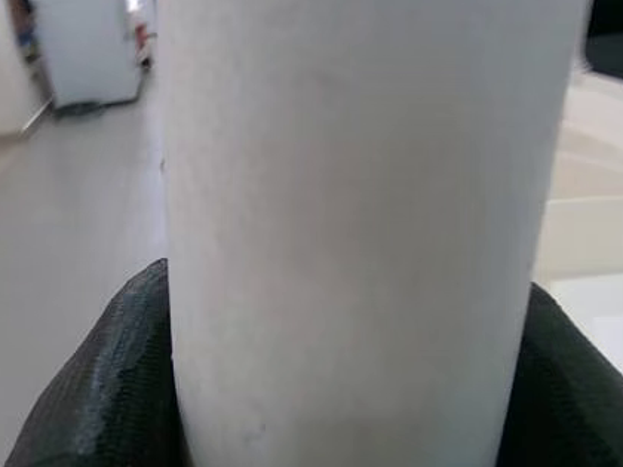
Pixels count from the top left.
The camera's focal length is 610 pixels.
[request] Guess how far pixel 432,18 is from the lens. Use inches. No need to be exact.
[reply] 2 inches
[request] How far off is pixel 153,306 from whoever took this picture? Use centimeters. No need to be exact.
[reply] 7 centimeters
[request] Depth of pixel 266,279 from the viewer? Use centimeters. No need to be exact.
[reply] 5 centimeters
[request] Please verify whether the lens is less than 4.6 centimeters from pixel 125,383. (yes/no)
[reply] no
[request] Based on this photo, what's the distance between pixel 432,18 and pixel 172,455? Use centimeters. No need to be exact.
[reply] 5 centimeters
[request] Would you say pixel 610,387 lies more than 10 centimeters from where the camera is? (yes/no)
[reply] no
